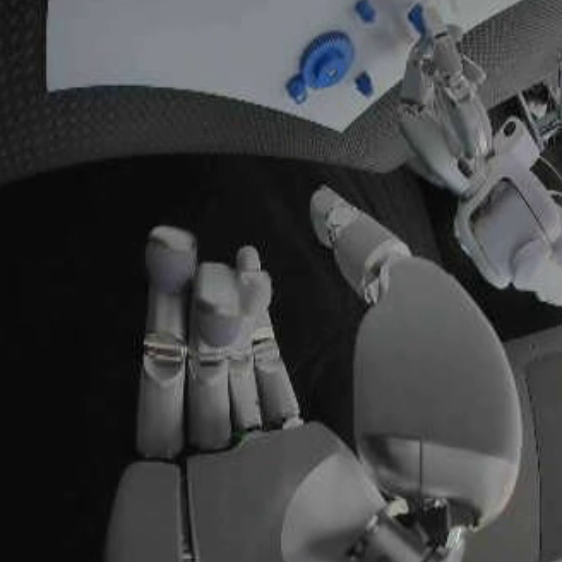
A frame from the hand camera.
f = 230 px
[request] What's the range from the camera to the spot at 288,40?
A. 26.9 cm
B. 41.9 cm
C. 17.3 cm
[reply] C
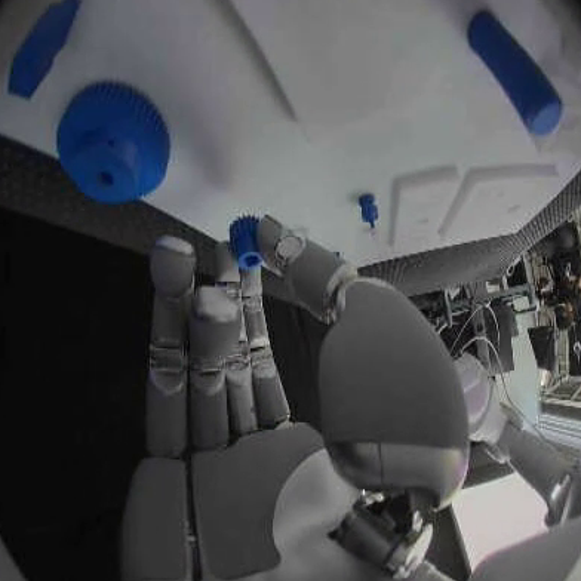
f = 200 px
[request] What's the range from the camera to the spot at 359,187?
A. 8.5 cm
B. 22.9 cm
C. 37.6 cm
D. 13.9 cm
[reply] D
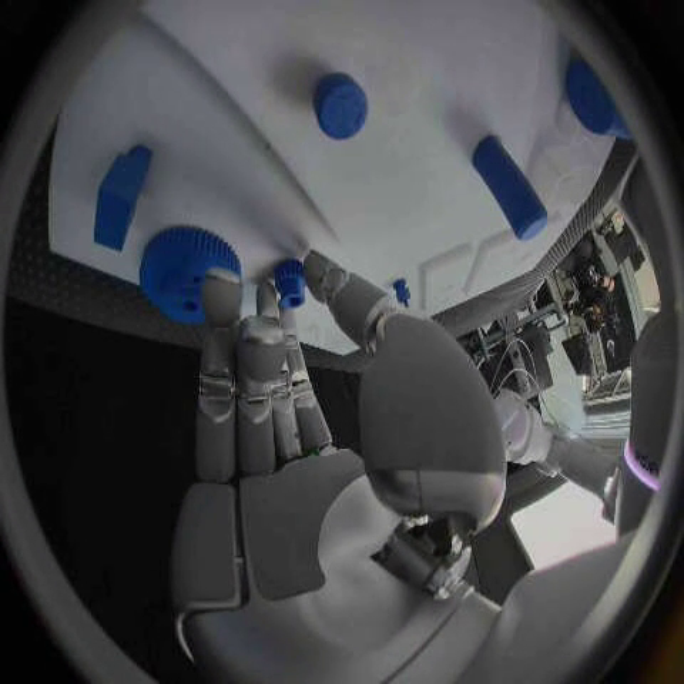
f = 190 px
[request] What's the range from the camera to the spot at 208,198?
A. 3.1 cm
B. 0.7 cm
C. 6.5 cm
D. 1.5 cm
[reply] C
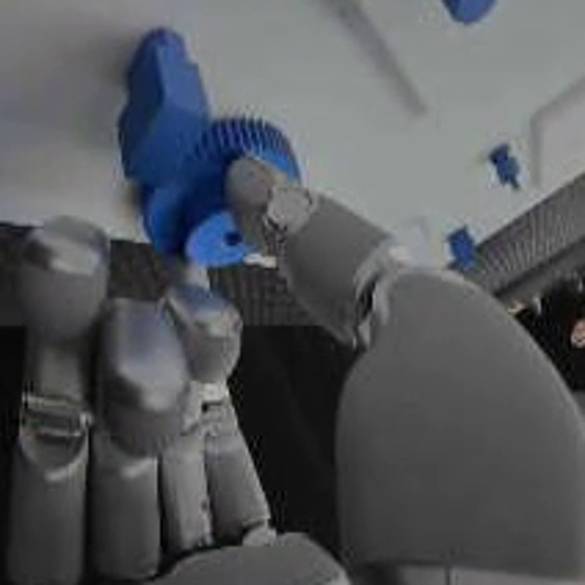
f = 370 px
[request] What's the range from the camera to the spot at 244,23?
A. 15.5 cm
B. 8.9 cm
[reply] B
